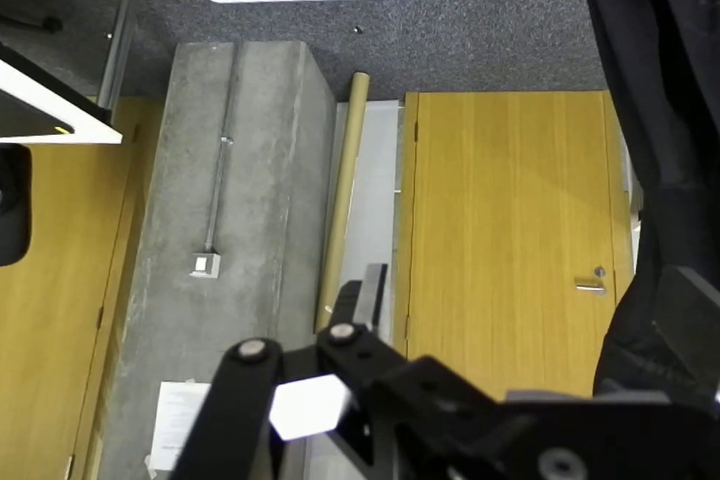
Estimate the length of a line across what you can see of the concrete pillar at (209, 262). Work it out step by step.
True size ≈ 73.4 cm
Opposite edges: (138, 249), (317, 283)
Apparent size = √((317 − 138)² + (283 − 249)²) = 182 px
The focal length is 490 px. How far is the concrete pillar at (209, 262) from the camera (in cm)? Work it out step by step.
Distance from the camera = focal length × true size ÷ apparent size = 490 × 73.4 ÷ 182 = 197.6 cm
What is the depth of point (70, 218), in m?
2.51
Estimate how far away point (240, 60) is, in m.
2.12
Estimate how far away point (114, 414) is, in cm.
179.0
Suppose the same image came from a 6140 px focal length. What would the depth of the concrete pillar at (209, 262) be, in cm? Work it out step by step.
Distance from the camera = focal length × true size ÷ apparent size = 6140 × 73.4 ÷ 182 = 2476.2 cm
